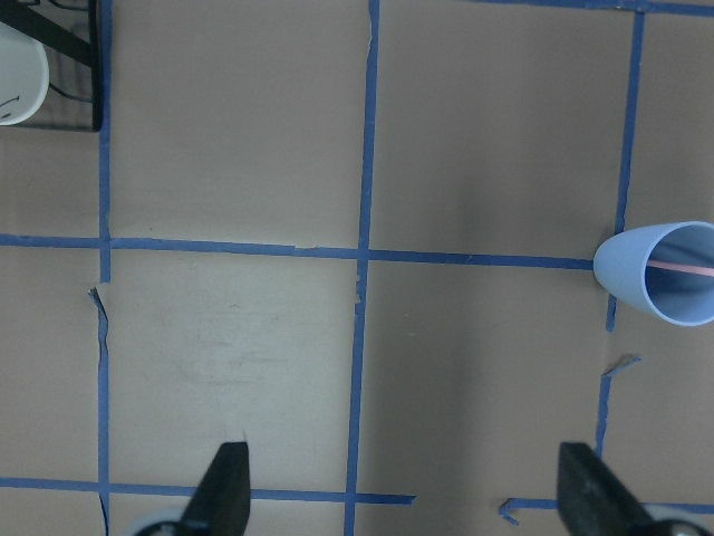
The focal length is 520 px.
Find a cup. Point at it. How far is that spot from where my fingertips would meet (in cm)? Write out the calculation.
Where the fingertips would meet: pixel (400, 455), depth ~ 16.0 cm
Cup: pixel (658, 275), depth ~ 47.8 cm
Forward = object depth - fingertip depth = 47.8 - 16.0 = 31.8 cm
Right of the fingertips ~ 26.4 cm
Down from the fingertips ~ -5.3 cm
Straight-line distance = sqrt(forward**2 + right**2 + down**2) = sqrt(31.8**2 + 26.4**2 + (-5.3)**2) = 41.7 cm
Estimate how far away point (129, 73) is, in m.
0.465
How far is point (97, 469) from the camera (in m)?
0.498
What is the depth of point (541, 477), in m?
0.506
